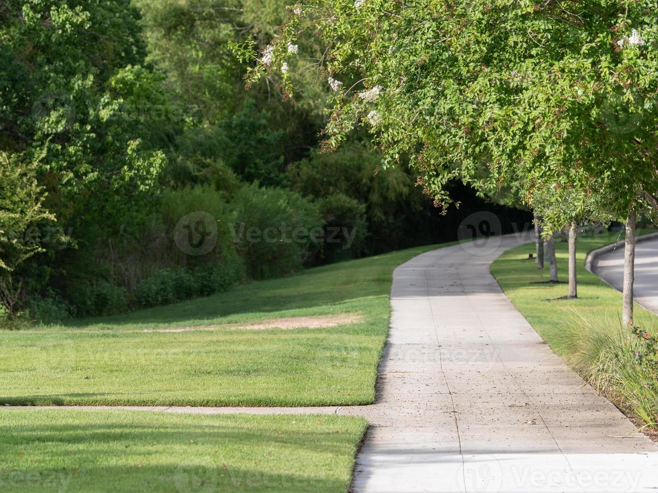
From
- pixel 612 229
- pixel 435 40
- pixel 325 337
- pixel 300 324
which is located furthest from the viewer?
pixel 612 229

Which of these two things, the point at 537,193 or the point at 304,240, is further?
the point at 304,240

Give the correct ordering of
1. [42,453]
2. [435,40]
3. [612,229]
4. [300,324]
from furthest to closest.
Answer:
1. [612,229]
2. [300,324]
3. [435,40]
4. [42,453]

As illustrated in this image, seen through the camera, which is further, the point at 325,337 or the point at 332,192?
the point at 332,192

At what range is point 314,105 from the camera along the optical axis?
3981 centimetres

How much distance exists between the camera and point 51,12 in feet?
69.2

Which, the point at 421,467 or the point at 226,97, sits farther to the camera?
the point at 226,97

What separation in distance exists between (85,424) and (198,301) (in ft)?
61.9

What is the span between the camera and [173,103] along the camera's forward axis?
115ft

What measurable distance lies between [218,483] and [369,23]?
603cm

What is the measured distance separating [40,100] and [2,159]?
2.15 meters

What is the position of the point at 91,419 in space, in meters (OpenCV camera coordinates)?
(-2.56, 1.86, 9.06)

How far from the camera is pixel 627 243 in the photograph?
1531 cm

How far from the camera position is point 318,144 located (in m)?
47.2

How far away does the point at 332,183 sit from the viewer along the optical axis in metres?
44.2

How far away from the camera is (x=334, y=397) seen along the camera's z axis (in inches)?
420

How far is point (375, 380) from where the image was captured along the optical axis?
11982 millimetres

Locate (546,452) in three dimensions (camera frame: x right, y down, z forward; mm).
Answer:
(2087, 1980, 8065)

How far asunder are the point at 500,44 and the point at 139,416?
5.71 metres

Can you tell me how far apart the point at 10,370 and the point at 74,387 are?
192cm

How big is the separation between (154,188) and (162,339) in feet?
25.3

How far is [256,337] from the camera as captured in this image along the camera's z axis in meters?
16.5

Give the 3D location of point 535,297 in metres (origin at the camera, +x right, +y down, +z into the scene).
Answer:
(5.72, 1.41, 23.31)
